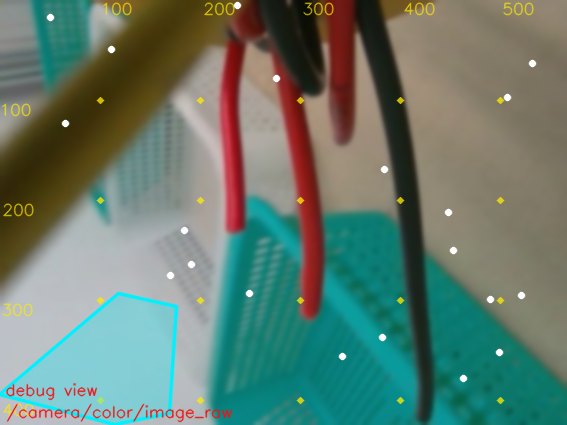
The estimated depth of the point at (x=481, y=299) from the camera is 0.291 metres.
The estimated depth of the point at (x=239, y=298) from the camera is 0.360 metres.
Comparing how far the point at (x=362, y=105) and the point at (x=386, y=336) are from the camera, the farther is the point at (x=362, y=105).
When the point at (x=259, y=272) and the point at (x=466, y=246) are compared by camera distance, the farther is the point at (x=259, y=272).
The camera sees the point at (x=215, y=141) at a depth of 0.291 metres.
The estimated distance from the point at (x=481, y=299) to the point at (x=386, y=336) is 0.109 metres.
